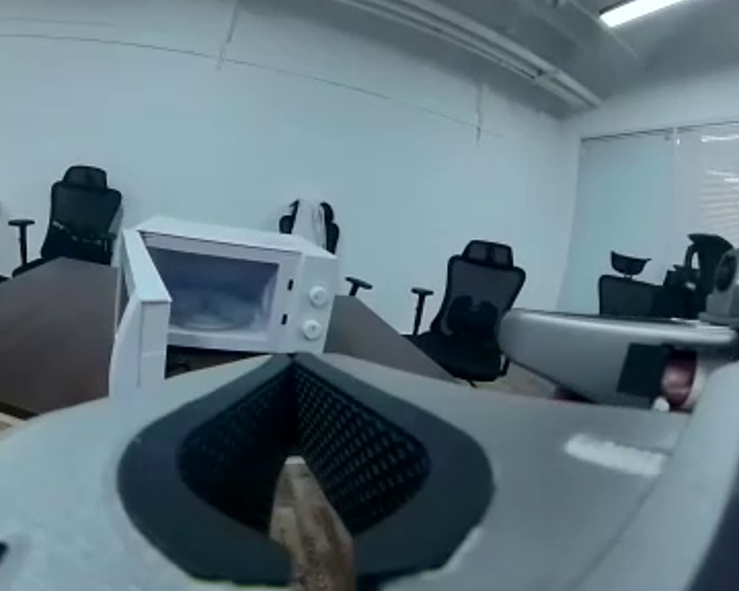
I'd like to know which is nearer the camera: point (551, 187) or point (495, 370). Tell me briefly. Looks like point (495, 370).
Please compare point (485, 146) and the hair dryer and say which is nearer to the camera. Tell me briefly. I can't tell, because I don't see any hair dryer.
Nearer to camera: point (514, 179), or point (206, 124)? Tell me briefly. The nearer one is point (206, 124).
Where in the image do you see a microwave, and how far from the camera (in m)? (230, 288), 0.77 m
